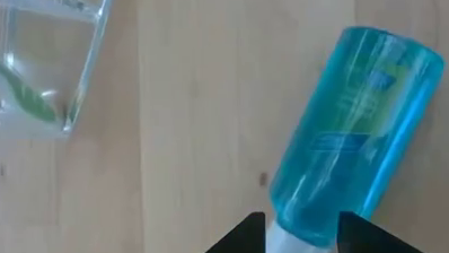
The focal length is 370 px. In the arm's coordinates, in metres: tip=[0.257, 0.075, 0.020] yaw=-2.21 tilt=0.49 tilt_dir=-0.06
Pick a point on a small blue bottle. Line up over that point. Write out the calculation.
Small blue bottle: pixel (354, 123)
Going straight down, the gripper lands at: (303, 222)
Offset right in the picture ≈ 0.017 m
Offset up in the picture ≈ 0.031 m
Picture right, in the arm's axes = (cos(yaw), sin(yaw)) = (cos(-2.21), sin(-2.21)) = (-0.597, -0.803)
Picture up, in the arm's axes = (-sin(yaw), cos(yaw)) = (0.803, -0.597)
Move = offset right * picture right + offset up * picture up = 0.017 * (-0.597, -0.803) + 0.031 * (0.803, -0.597) = (0.015, -0.032) m
Target = tip + move = (0.257, 0.075) + (0.015, -0.032) = (0.272, 0.043) m
Distance to move = sqrt(0.015^2 + (-0.032)^2) = 0.035 m
Lined up to begin with (within 0.02 m)? 0.035 >= 0.02, so no
